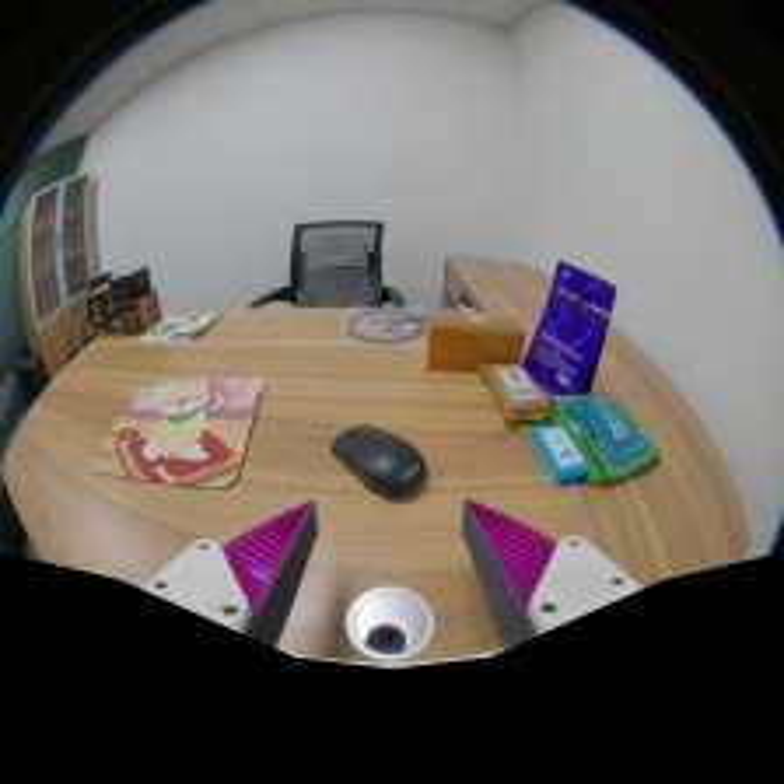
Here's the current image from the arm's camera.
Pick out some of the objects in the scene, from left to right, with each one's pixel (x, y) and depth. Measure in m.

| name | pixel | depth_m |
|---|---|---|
| cartoon dog mouse pad | [194, 432] | 0.335 |
| black office chair | [337, 264] | 1.172 |
| black computer mouse | [379, 456] | 0.294 |
| white cup | [386, 624] | 0.183 |
| brown wooden box | [460, 341] | 0.450 |
| brown snack package | [512, 390] | 0.388 |
| blue small box | [554, 446] | 0.321 |
| purple pouch | [565, 351] | 0.409 |
| green packet | [614, 446] | 0.304 |

